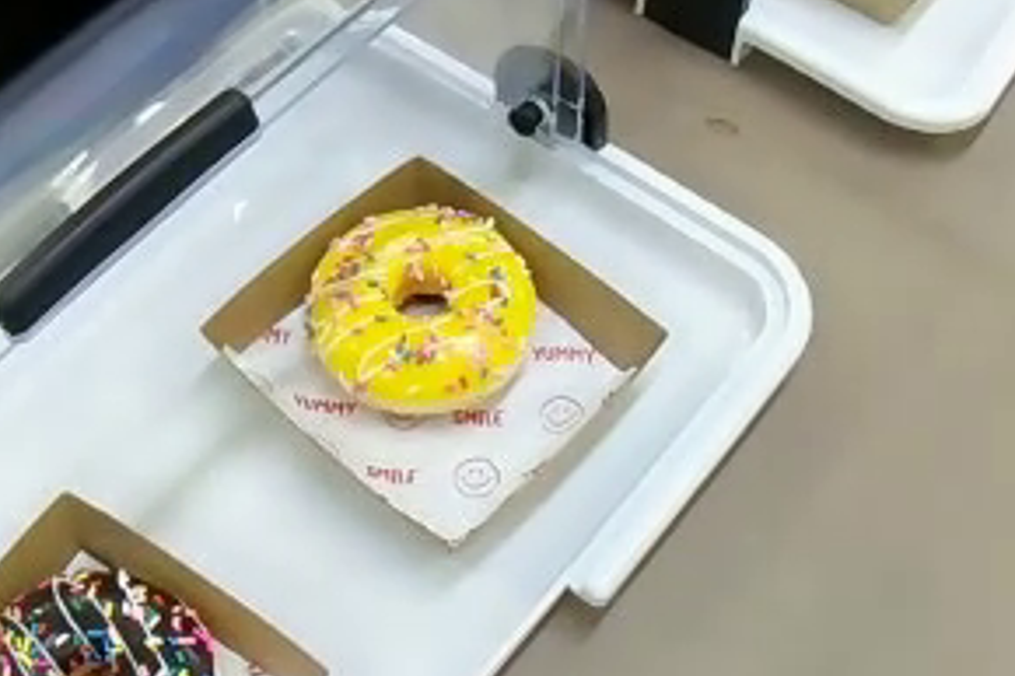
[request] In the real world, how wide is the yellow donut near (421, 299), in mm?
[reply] 90
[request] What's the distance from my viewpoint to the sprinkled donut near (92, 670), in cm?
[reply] 42.2
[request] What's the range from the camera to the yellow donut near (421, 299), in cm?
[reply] 51.9
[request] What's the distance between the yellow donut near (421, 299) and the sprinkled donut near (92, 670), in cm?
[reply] 20.0
